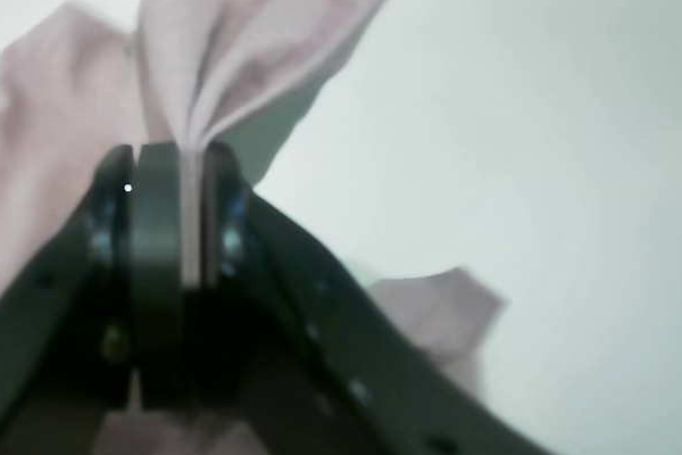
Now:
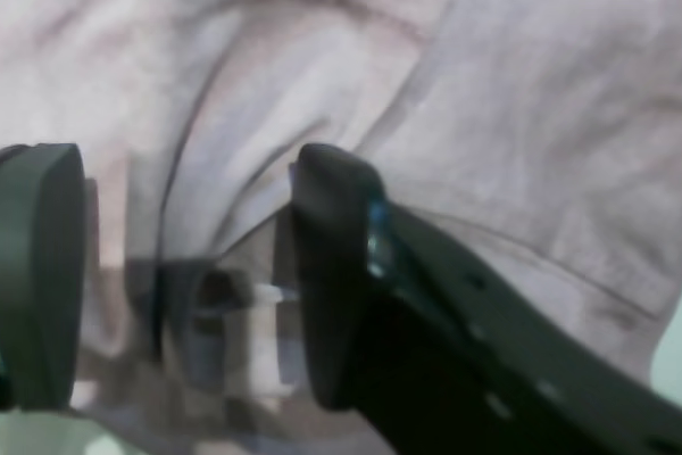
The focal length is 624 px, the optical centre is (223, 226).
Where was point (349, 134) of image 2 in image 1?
out of view
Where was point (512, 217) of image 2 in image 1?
out of view
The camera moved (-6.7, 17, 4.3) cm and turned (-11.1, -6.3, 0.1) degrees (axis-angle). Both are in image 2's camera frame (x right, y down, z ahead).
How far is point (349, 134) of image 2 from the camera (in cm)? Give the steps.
Match in image 1: out of view, so can't triangulate
Depth by eye ≈ 13.5 cm
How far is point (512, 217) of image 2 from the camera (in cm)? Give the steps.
Match in image 1: out of view, so can't triangulate
Depth by eye ≈ 13.5 cm
